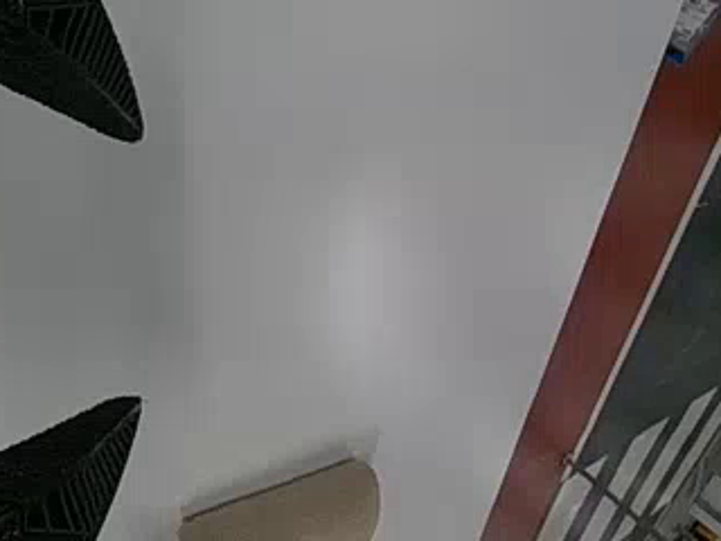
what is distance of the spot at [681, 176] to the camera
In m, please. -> 2.505 m
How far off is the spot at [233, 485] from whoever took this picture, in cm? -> 38.6 cm
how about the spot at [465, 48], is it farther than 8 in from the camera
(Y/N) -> Y
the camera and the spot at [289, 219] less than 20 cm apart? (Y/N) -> N
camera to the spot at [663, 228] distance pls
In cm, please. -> 266.6 cm
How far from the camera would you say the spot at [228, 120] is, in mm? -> 253 mm
